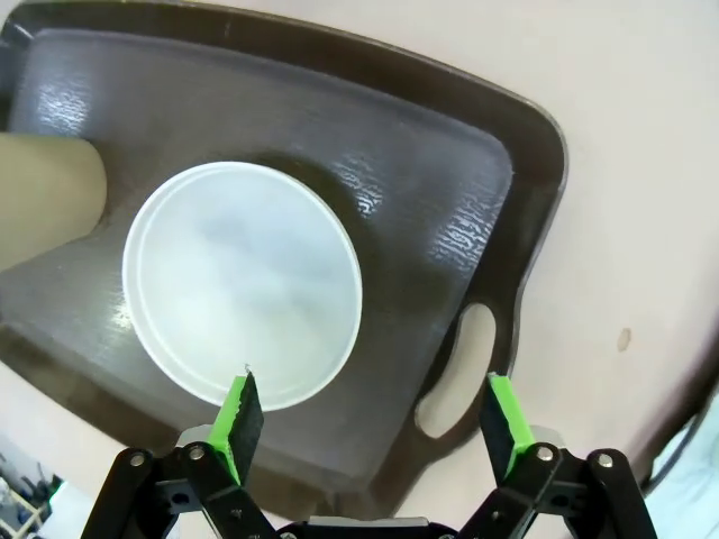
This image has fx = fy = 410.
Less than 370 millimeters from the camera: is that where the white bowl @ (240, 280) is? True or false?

true

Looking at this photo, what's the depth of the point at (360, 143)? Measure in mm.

approximately 202 millimeters

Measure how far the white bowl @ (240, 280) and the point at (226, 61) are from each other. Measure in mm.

approximately 123 millimeters

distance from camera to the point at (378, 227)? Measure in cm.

approximately 21.2 centimeters

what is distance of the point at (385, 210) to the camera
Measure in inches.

approximately 8.2 inches

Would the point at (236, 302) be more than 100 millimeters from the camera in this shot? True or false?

true

